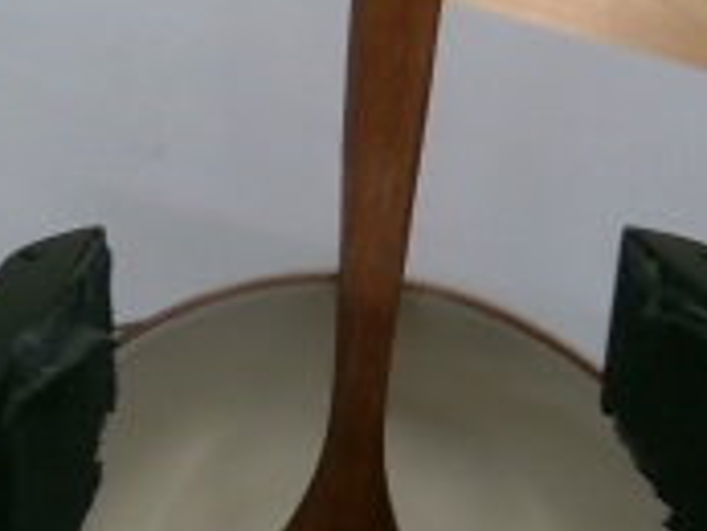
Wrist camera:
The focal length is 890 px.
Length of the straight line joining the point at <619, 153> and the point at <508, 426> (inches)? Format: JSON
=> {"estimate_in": 5.0}
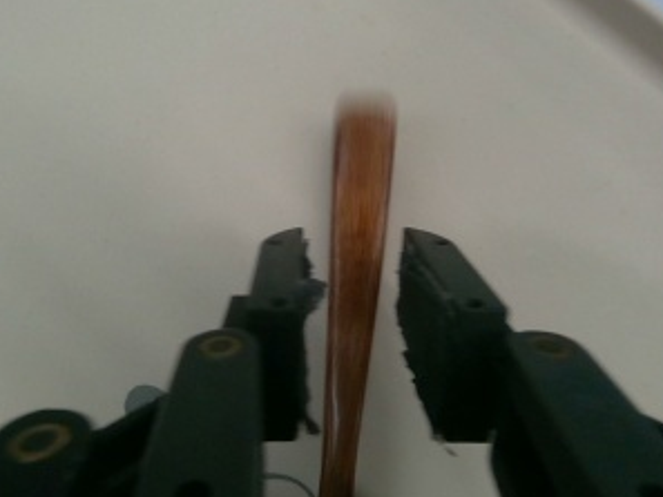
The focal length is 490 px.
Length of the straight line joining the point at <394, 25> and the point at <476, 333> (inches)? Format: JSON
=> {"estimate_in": 4.4}
